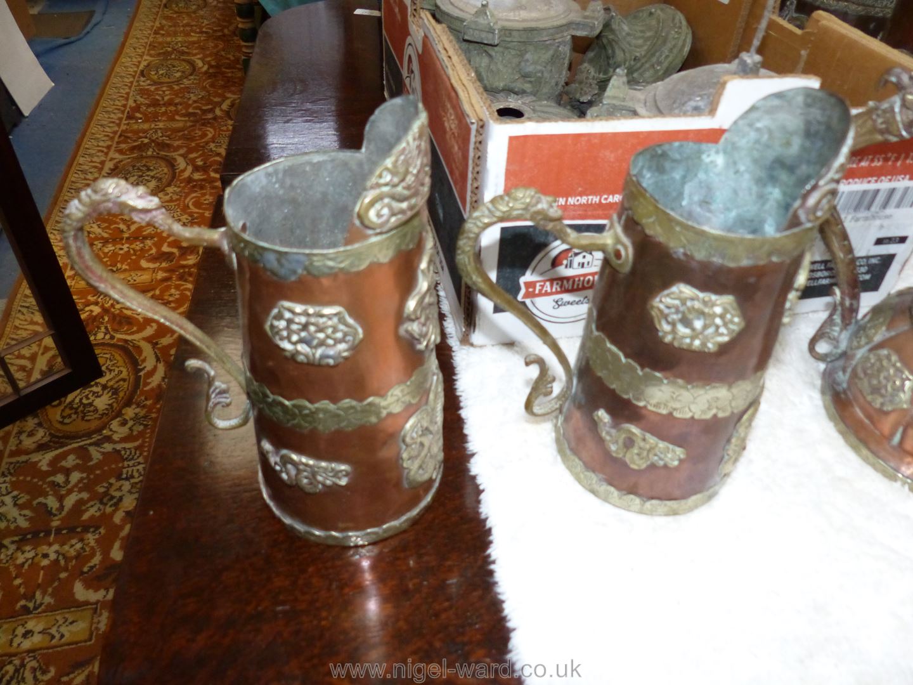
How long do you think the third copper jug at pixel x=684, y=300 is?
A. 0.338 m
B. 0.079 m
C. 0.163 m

A. 0.338 m

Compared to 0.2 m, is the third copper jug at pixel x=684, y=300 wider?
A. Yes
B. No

A. Yes

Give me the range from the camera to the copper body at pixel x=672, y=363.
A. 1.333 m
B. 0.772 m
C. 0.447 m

B. 0.772 m

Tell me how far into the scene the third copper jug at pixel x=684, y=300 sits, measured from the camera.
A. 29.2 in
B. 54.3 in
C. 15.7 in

A. 29.2 in

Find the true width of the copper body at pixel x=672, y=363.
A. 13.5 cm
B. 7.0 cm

A. 13.5 cm

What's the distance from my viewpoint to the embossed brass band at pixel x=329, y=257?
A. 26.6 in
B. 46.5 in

A. 26.6 in

